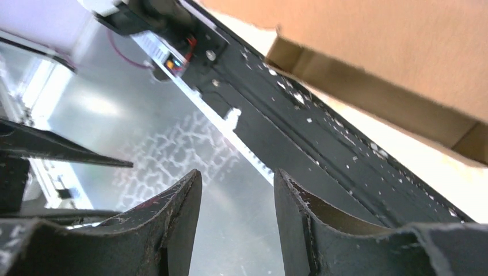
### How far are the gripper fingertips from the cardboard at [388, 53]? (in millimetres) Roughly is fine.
114

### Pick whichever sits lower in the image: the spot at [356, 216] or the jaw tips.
the spot at [356, 216]

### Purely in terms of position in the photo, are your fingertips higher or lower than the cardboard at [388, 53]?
lower

